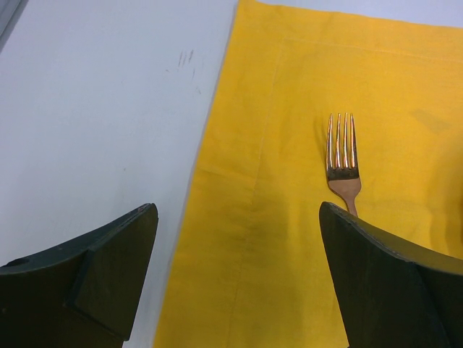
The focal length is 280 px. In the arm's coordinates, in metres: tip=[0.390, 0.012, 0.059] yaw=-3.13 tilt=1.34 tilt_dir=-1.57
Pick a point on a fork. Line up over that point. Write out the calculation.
Fork: pixel (343, 177)
Going straight down, the gripper lands at: (235, 231)
Gap right in the image ≈ 0.076 m
Gap up in the image ≈ 0.038 m
Image right, in the arm's axes = (cos(yaw), sin(yaw)) = (cos(-3.13), sin(-3.13)) = (-1.000, -0.012)
Image up, in the arm's axes = (-sin(yaw), cos(yaw)) = (0.012, -1.000)
Move = gap right × image right + gap up × image up = 0.076 × (-1.000, -0.012) + 0.038 × (0.012, -1.000) = (-0.076, -0.039) m
Goal = tip + move = (0.390, 0.012) + (-0.076, -0.039) = (0.314, -0.027) m
Length of the move = √((-0.076)² + (-0.039)²) = 0.085 m
Lined up already (within 0.02 m)? 0.085 ≥ 0.02, so no
